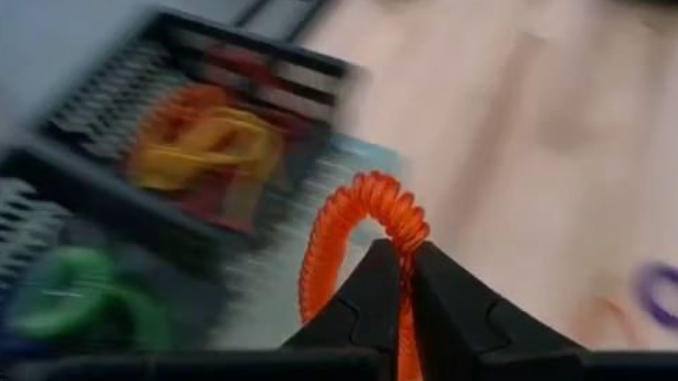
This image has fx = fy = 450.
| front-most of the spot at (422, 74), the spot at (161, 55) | the spot at (161, 55) |
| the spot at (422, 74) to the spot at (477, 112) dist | 3.2in |
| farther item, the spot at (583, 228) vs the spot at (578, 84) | the spot at (578, 84) |
